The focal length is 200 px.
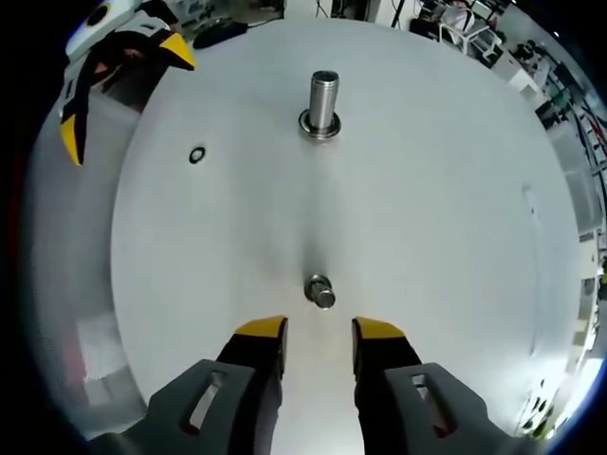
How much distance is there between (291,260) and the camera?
148 mm

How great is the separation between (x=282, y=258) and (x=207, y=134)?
149 millimetres

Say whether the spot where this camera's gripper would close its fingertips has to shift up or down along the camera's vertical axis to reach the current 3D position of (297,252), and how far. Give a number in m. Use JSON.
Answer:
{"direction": "up", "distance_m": 0.046}

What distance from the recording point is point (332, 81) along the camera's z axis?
107 mm

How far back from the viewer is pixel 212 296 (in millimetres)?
140

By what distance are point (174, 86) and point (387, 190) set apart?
0.333 meters

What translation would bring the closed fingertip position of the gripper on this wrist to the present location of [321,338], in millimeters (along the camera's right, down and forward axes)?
(5, 19, 11)

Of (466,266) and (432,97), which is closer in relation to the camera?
(466,266)

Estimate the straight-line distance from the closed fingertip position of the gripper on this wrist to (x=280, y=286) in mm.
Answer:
38

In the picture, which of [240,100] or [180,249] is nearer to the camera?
[180,249]

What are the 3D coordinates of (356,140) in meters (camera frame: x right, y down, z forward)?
(0.043, -0.084, 0.172)

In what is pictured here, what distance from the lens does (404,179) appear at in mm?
165

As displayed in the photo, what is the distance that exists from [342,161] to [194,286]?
16.4 centimetres

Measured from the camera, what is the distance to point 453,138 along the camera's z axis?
183mm

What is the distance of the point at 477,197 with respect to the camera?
0.168 m

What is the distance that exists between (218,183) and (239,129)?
2.39 inches

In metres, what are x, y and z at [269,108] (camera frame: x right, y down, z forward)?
(-0.042, -0.127, 0.178)

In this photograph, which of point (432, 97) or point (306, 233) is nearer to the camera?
point (306, 233)

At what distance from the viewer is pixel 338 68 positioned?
19.8 cm

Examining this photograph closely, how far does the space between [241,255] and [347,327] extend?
9.8 centimetres

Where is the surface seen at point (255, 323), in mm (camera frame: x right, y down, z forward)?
(-28, 48, 93)

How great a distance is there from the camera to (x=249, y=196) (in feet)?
0.515

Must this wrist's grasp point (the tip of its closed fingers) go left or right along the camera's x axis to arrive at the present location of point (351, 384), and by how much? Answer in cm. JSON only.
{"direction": "right", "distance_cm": 3.0}

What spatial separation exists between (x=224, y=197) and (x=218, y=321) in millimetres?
102

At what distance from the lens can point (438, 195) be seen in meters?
0.164
